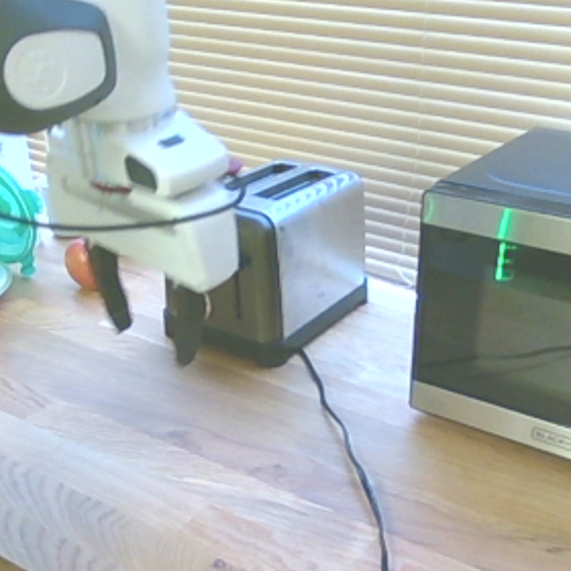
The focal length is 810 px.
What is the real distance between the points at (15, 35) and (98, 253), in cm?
25.4
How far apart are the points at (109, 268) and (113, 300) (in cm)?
3.3
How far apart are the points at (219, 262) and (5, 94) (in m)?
0.19
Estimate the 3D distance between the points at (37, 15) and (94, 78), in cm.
5.2
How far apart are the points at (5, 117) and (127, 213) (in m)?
0.15
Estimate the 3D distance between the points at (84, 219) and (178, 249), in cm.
11.7
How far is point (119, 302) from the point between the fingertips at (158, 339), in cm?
4.9
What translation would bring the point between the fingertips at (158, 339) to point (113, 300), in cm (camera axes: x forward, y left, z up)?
-0.4, 3.9, 3.5
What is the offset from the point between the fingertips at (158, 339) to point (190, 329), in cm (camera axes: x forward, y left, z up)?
-5.0, -3.9, 0.7
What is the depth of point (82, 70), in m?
0.51
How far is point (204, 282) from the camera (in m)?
0.61
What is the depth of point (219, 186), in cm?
60.0
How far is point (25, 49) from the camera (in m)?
0.48
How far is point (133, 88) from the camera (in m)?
0.56
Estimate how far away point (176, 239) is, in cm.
61.2
